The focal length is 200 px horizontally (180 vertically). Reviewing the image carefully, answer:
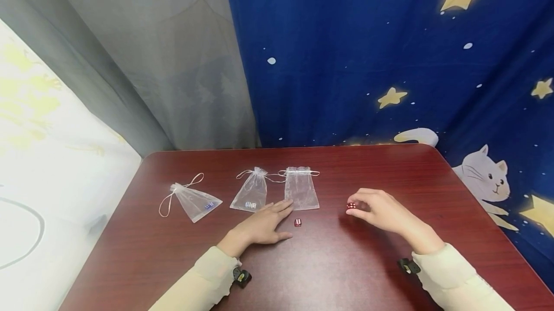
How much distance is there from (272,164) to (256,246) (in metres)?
0.271

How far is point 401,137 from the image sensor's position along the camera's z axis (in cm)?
68.9

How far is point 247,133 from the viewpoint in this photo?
647mm

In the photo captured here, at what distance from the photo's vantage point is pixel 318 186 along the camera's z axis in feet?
1.961

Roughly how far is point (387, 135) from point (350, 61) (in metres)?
0.337

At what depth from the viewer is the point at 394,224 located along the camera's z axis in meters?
0.382

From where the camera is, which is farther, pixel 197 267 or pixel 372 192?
pixel 372 192

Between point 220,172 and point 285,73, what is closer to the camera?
point 285,73

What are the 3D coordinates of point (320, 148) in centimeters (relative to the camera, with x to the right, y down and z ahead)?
(13.3, -2.5, 71.7)

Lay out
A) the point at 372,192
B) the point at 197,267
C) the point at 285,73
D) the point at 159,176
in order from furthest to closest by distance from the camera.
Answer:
1. the point at 159,176
2. the point at 285,73
3. the point at 372,192
4. the point at 197,267

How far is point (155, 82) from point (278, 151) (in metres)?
0.410

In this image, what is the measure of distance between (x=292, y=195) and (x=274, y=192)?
54mm

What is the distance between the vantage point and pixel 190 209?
0.533 m

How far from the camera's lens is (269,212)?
48.8 cm

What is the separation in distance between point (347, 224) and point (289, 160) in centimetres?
27.2

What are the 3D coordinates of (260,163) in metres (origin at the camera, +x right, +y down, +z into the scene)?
(-0.071, 0.032, 0.661)

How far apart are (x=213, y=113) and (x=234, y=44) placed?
210mm

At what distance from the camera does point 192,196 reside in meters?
0.557

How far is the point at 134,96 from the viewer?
60.8cm

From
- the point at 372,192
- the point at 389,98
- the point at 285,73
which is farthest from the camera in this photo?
the point at 389,98

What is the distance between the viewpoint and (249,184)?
55.4cm

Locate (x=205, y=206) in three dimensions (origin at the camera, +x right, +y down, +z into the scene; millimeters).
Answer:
(-205, 152, 543)

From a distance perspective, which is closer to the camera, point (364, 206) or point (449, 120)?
point (364, 206)
